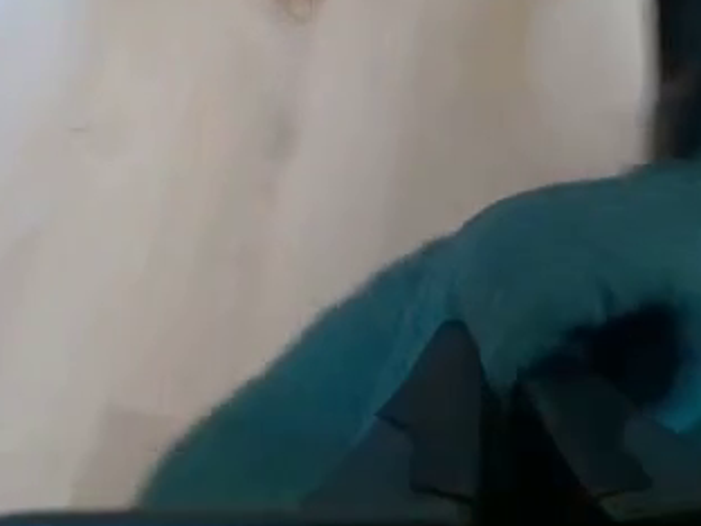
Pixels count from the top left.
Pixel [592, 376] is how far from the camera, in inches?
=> It's roughly 3.2 in from the lens.
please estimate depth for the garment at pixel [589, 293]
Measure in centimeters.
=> The depth is 10.0 cm.
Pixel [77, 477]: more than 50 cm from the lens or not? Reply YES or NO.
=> NO
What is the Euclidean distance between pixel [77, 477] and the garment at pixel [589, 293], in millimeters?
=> It's about 224 mm.
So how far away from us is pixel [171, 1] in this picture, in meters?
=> 0.358 m, roughly.
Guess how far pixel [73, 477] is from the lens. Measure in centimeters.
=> Estimated at 26.8 cm.
